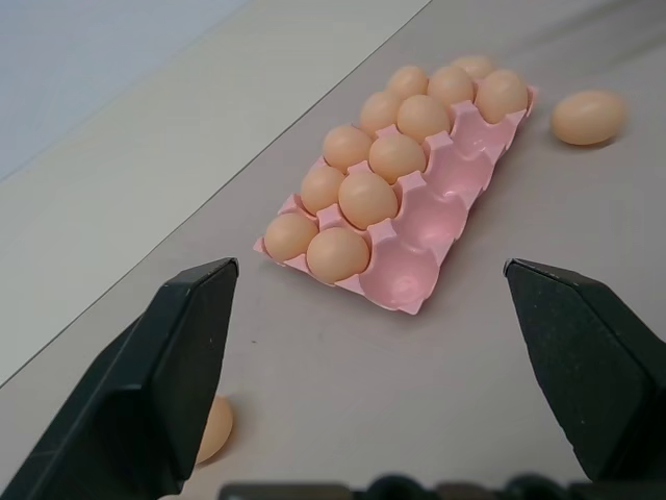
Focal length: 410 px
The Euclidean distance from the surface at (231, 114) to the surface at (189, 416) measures 18.6 in.
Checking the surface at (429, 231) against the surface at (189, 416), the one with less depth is the surface at (189, 416).
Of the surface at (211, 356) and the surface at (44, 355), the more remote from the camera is the surface at (44, 355).
